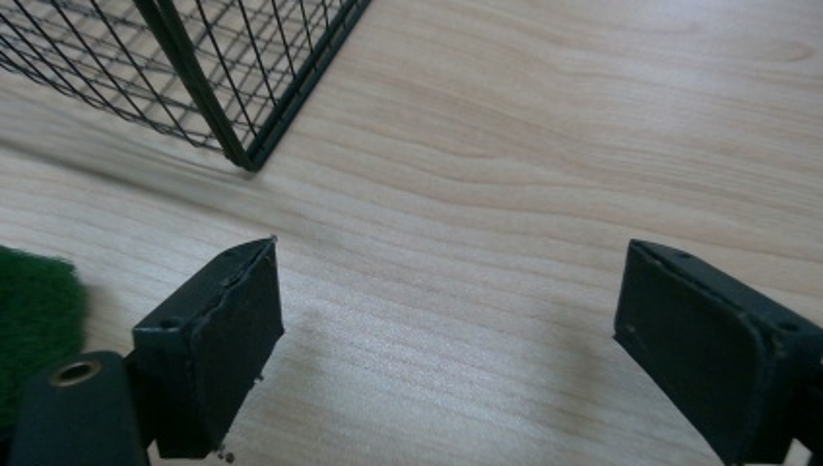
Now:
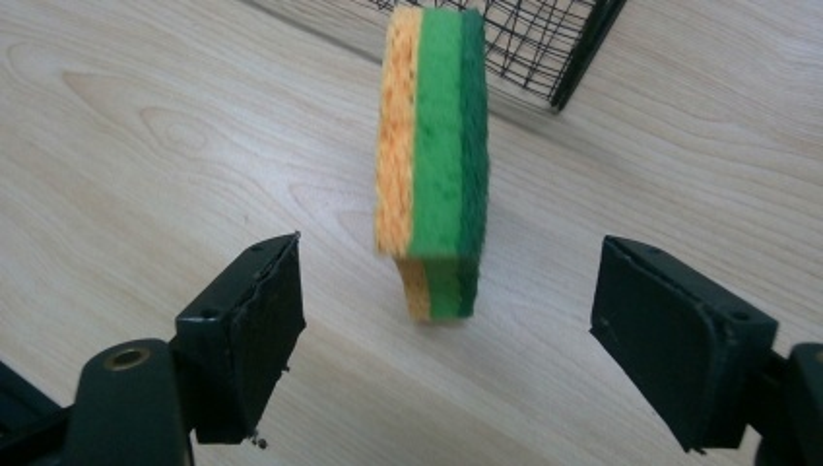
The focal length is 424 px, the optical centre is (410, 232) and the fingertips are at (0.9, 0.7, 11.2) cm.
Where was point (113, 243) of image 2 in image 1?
out of view
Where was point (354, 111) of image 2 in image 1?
out of view
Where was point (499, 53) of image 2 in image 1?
[170, 105]
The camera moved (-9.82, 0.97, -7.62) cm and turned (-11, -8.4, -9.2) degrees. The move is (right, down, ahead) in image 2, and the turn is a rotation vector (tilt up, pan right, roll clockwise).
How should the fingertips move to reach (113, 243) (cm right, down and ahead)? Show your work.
In image 1: out of view, so can't triangulate
Depth by eye ≈ 20.5 cm
Right of the camera = (x − centre x) × depth / focal length = (113 − 410) × 20.5 / 424 = -14.4 cm
Down from the camera = (y − centre y) × depth / focal length = (243 − 232) × 20.5 / 424 = 0.5 cm
Offset = (right, down, depth) − fingertips = (-14.4, 0.5, 20.5) − (0.9, 0.7, 11.2) = (-15.3, -0.2, 9.3) cm
Between the fingers? no
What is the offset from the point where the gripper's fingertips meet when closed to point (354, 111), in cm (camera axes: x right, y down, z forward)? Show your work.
In image 1: out of view, so can't triangulate
Depth by eye ≈ 21.8 cm
Right of the camera = (x − centre x) × depth / focal length = (354 − 410) × 21.8 / 424 = -2.9 cm
Down from the camera = (y − centre y) × depth / focal length = (111 − 232) × 21.8 / 424 = -6.2 cm
Offset = (right, down, depth) − fingertips = (-2.9, -6.2, 21.8) − (0.9, 0.7, 11.2) = (-3.8, -6.9, 10.6) cm
Between the fingers? no
